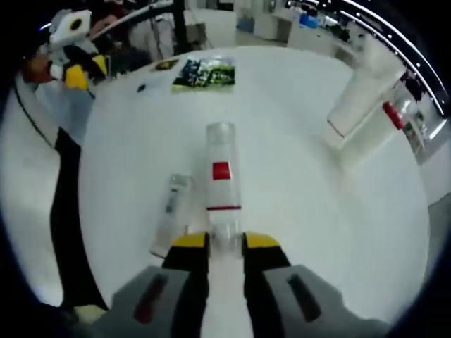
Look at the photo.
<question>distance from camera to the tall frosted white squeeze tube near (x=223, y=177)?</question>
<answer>11.3 cm</answer>
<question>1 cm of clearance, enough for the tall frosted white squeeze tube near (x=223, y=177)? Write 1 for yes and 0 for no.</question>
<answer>0</answer>
